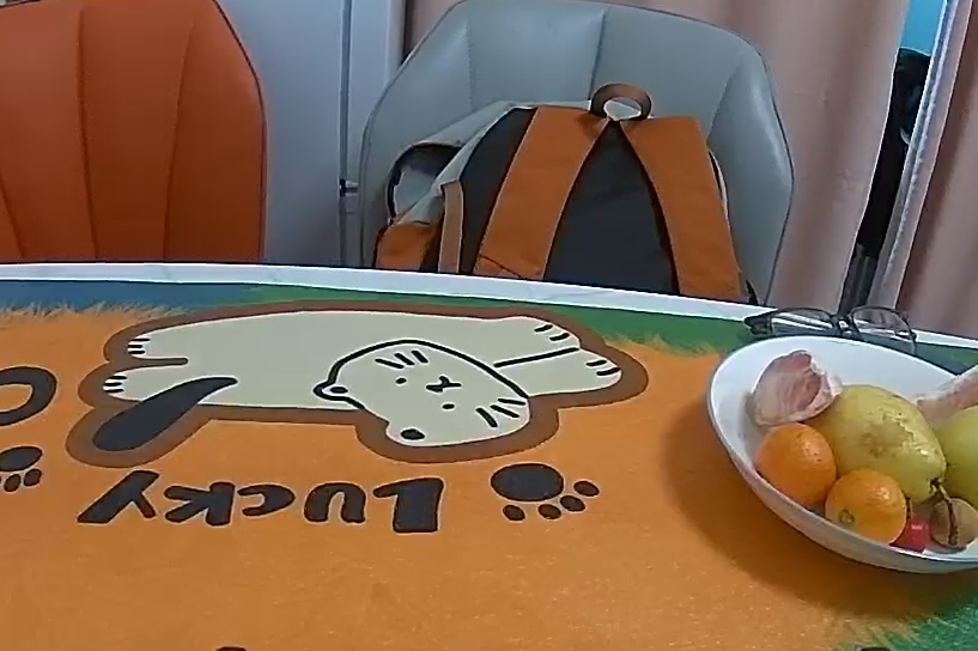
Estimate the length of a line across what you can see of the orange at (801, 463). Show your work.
Physical size ≈ 4.1 cm
Edge pixels: (763, 438), (832, 483)
Size in the image = sqrt((832 - 763)^2 + (483 - 438)^2) = 82 px
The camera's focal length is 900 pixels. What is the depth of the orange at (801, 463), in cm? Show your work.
Depth = focal length * physical size / size in the image = 900 * 4.1 / 82 = 45.0 cm
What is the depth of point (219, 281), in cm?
60.1
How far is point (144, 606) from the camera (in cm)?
35.2
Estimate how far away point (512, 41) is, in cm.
94.2
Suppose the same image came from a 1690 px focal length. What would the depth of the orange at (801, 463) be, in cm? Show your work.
Depth = focal length * physical size / size in the image = 1690 * 4.1 / 82 = 84.5 cm
